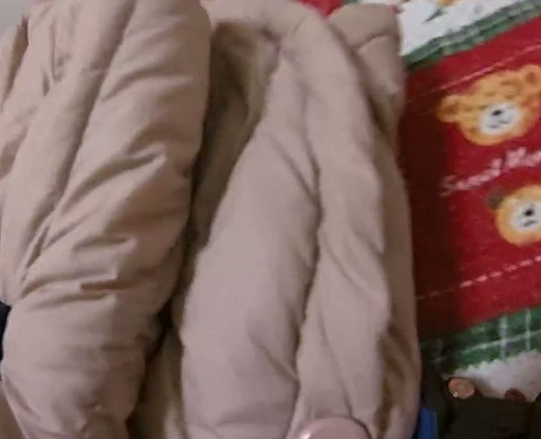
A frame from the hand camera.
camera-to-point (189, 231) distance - 0.092 m
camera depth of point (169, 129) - 0.084 m
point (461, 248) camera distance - 0.102 m
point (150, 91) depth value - 0.082 m
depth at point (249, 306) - 0.077 m
